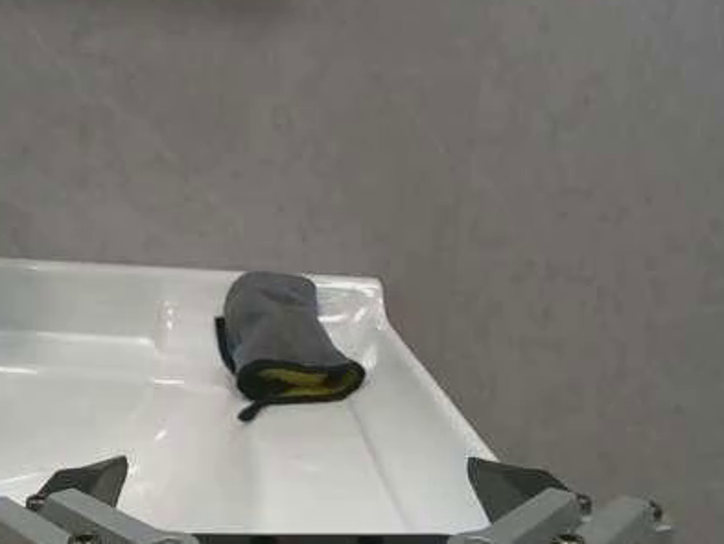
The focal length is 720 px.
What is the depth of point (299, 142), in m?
0.69
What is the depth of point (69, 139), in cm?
67.4
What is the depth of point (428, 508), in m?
0.40
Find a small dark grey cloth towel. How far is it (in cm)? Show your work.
Pixel: (286, 342)
Opposite edges: (227, 366), (321, 324)
Size in pixels = sqrt((321 - 227)^2 + (366 - 324)^2) = 103 px
Physical size: about 8.8 cm
Distance = focal length * physical size / size in pixels = 720 * 8.8 / 103 = 61.5 cm
